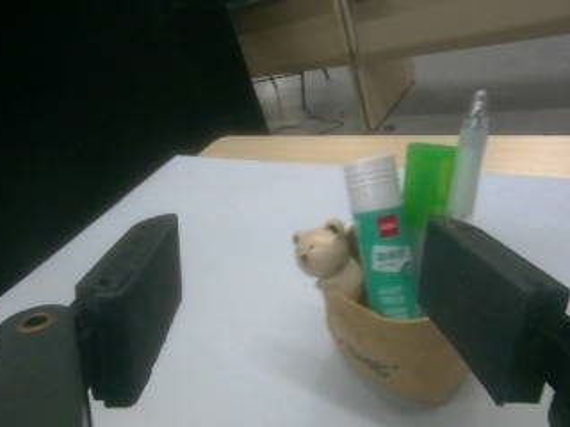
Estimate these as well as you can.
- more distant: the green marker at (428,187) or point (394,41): Point (394,41).
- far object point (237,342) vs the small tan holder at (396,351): Point (237,342).
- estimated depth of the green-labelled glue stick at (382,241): 18.9 cm.
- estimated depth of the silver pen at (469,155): 17.6 cm.
